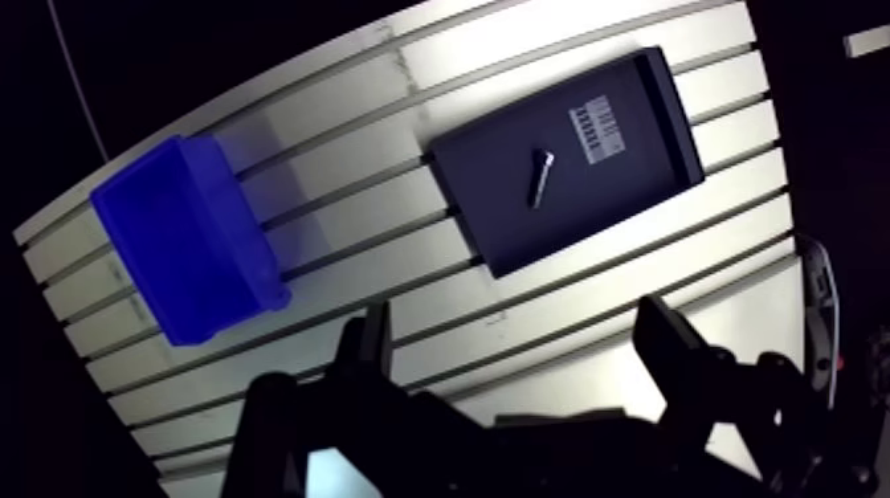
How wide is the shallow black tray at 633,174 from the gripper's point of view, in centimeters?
Looks like 12.9 centimeters.

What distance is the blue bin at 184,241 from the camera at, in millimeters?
Depth: 440 millimeters.

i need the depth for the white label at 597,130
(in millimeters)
Roughly 405 millimeters from the viewpoint.

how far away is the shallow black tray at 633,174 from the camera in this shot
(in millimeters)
The shallow black tray at 633,174 sits about 416 millimeters away.

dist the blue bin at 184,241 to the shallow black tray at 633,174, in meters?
That's roughly 0.413 meters.

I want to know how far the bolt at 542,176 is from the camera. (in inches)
I'd estimate 16.1 inches.

